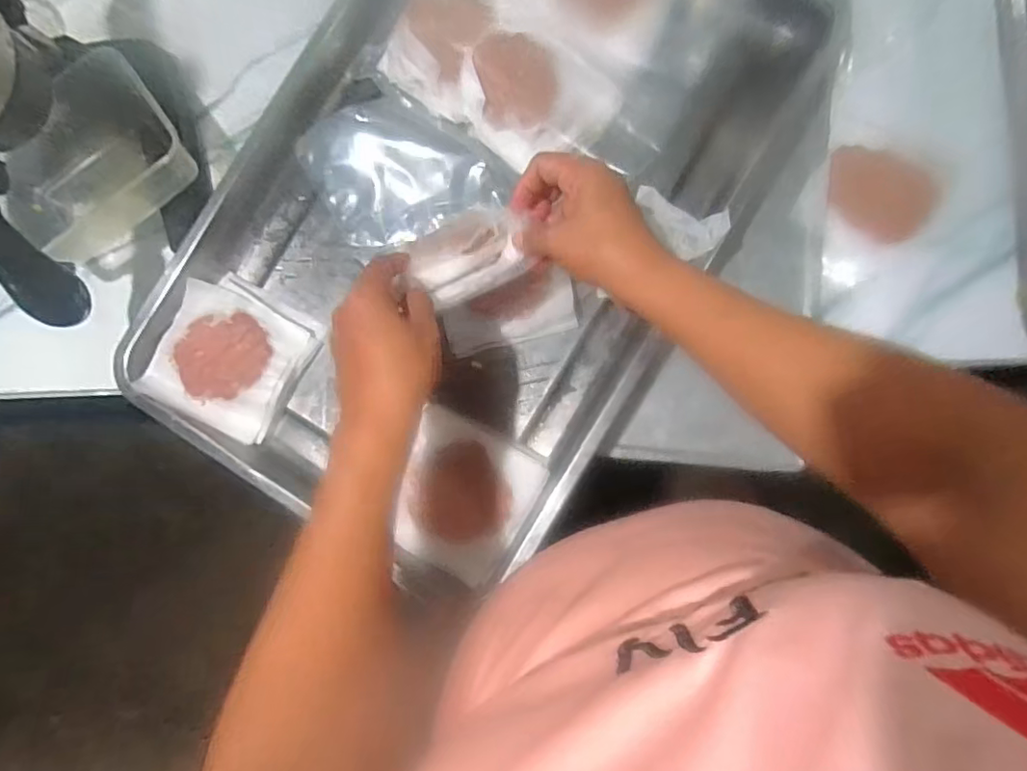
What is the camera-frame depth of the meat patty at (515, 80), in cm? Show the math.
Opposite edges: (519, 33), (519, 127)
Physical size across the line of sight: about 8.2 cm
Apparent size = 127 - 33 = 94 px
Focal length: about 570 px
Distance = focal length * physical size / apparent size = 570 * 8.2 / 94 = 49.7 cm
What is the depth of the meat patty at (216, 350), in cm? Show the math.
Opposite edges: (172, 353), (272, 353)
Physical size across the line of sight: about 8.9 cm
Apparent size = 272 - 172 = 100 px
Distance = focal length * physical size / apparent size = 570 * 8.9 / 100 = 50.7 cm
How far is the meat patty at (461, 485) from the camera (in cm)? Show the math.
Opposite edges: (461, 439), (460, 544)
Physical size across the line of sight: about 8.7 cm
Apparent size = sqrt((461 - 460)^2 + (544 - 439)^2) = 105 px
Distance = focal length * physical size / apparent size = 570 * 8.7 / 105 = 47.2 cm
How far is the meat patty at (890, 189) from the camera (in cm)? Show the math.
Opposite edges: (828, 194), (940, 194)
Physical size across the line of sight: about 9.8 cm
Apparent size = 940 - 828 = 112 px
Distance = focal length * physical size / apparent size = 570 * 9.8 / 112 = 49.9 cm
